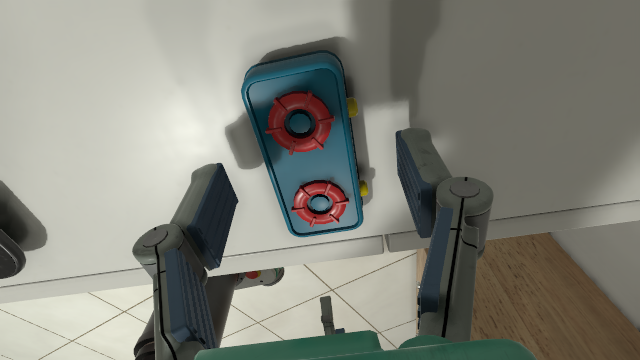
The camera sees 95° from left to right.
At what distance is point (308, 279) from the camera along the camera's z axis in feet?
4.774

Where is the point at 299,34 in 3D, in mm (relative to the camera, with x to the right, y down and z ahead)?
(-8, -59, 120)

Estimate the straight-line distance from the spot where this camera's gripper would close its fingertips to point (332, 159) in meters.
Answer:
0.016

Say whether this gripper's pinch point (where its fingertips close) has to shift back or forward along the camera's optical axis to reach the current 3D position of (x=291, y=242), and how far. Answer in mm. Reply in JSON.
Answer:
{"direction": "forward", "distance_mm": 59}

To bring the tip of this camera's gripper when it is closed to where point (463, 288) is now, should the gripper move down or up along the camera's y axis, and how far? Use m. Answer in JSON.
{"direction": "down", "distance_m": 0.025}

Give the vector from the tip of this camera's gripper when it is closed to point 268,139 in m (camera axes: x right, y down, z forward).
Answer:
(-0.019, -0.017, 0.004)

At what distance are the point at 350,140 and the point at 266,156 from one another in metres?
0.038

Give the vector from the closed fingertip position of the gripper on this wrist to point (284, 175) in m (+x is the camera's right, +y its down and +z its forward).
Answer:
(-0.013, -0.002, 0.015)

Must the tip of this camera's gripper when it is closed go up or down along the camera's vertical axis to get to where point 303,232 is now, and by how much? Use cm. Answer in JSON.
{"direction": "down", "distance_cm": 2.9}

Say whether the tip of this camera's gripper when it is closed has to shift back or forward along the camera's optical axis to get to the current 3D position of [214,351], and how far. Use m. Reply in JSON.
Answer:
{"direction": "back", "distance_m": 0.076}

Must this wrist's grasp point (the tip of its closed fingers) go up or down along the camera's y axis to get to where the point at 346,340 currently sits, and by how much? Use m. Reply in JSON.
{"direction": "down", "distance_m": 0.026}

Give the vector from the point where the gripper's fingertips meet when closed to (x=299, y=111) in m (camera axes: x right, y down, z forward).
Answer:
(-0.005, -0.028, -0.003)

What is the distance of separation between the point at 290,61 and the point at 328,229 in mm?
87

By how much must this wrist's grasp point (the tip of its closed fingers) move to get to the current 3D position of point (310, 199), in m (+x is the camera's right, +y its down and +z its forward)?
(-0.001, 0.010, 0.023)

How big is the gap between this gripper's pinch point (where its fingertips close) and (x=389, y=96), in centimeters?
5.2

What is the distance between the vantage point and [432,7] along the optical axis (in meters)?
0.115

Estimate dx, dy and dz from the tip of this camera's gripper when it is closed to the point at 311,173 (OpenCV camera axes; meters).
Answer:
(0.000, -0.003, 0.014)

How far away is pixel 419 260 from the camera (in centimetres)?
121.7

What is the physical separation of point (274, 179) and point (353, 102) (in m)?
0.051

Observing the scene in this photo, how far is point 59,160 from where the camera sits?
15.1 cm
